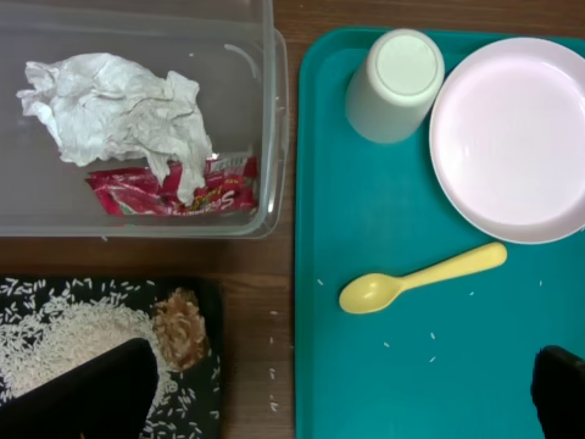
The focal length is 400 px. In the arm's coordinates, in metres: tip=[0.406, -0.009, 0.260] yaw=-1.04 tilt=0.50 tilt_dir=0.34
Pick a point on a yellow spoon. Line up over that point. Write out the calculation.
Yellow spoon: pixel (371, 293)
Going straight down, the gripper lands at: (315, 267)
Error right in the image ≈ 0.049 m
Error up in the image ≈ -0.022 m
Image right, in the arm's axes = (cos(yaw), sin(yaw)) = (cos(-1.04), sin(-1.04)) = (0.506, -0.862)
Image up, in the arm's axes = (-sin(yaw), cos(yaw)) = (0.862, 0.506)
Move = error right · image right + error up · image up = 0.049 · (0.506, -0.862) + (-0.022) · (0.862, 0.506) = (0.006, -0.053) m
New position = tip + move = (0.406, -0.009) + (0.006, -0.053) = (0.412, -0.062) m
Distance to move = √(0.006² + (-0.053)²) = 0.053 m
Lined up to begin with (within 0.02 m)? 0.053 ≥ 0.02, so no
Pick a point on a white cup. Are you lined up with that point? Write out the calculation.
White cup: pixel (397, 78)
Going straight down, the gripper lands at: (315, 267)
Error right in the image ≈ 0.054 m
Error up in the image ≈ 0.140 m
Image right, in the arm's axes = (cos(yaw), sin(yaw)) = (cos(-1.04), sin(-1.04)) = (0.506, -0.862)
Image up, in the arm's axes = (-sin(yaw), cos(yaw)) = (0.862, 0.506)
Move = error right · image right + error up · image up = 0.054 · (0.506, -0.862) + 0.140 · (0.862, 0.506) = (0.148, 0.024) m
New position = tip + move = (0.406, -0.009) + (0.148, 0.024) = (0.554, 0.015) m
Distance to move = √(0.148² + 0.024²) = 0.150 m
Lined up (within 0.02 m)? 0.150 ≥ 0.02, so no
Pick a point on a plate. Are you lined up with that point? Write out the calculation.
Plate: pixel (528, 140)
Going straight down, the gripper lands at: (315, 267)
Error right in the image ≈ 0.200 m
Error up in the image ≈ 0.120 m
Image right, in the arm's axes = (cos(yaw), sin(yaw)) = (cos(-1.04), sin(-1.04)) = (0.506, -0.862)
Image up, in the arm's axes = (-sin(yaw), cos(yaw)) = (0.862, 0.506)
Move = error right · image right + error up · image up = 0.200 · (0.506, -0.862) + 0.120 · (0.862, 0.506) = (0.205, -0.112) m
New position = tip + move = (0.406, -0.009) + (0.205, -0.112) = (0.611, -0.121) m
Distance to move = √(0.205² + (-0.112)²) = 0.234 m
Lined up (within 0.02 m)? 0.234 ≥ 0.02, so no
